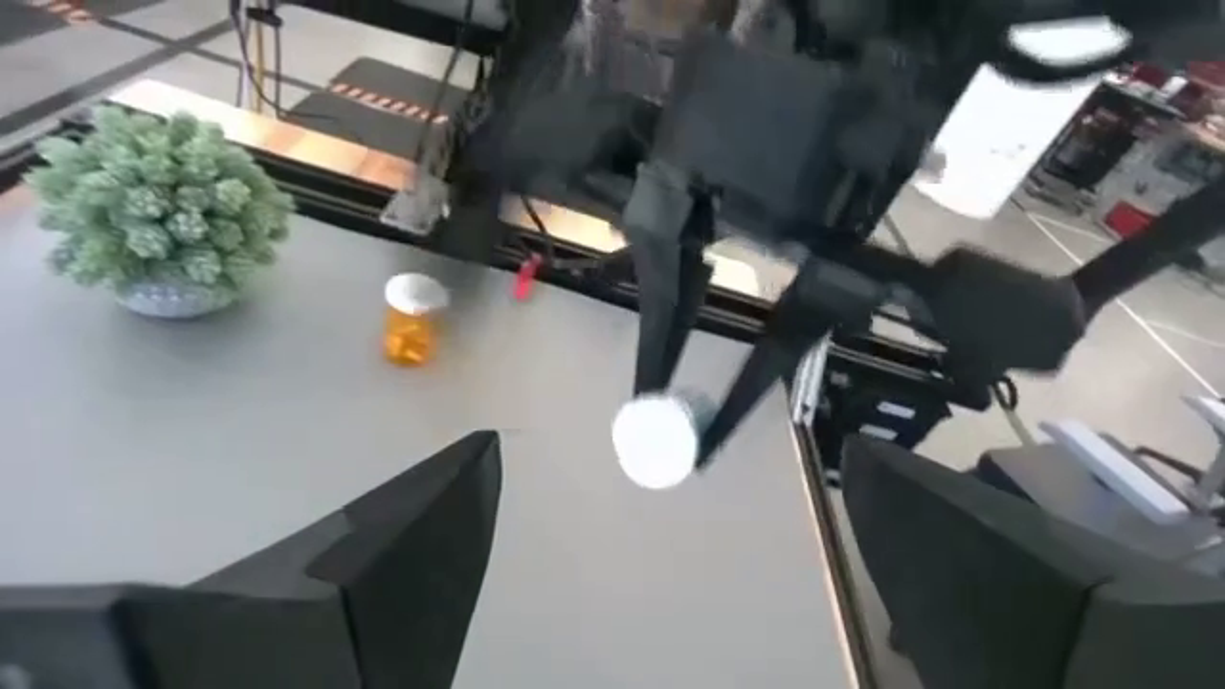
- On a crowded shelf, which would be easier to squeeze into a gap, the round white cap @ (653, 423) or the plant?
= the round white cap
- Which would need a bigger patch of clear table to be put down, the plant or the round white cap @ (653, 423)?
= the plant
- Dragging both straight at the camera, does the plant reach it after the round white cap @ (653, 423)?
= yes
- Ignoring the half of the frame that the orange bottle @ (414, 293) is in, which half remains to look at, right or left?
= right
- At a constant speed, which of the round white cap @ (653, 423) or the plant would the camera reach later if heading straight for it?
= the plant
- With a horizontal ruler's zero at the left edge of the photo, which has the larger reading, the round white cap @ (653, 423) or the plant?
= the round white cap
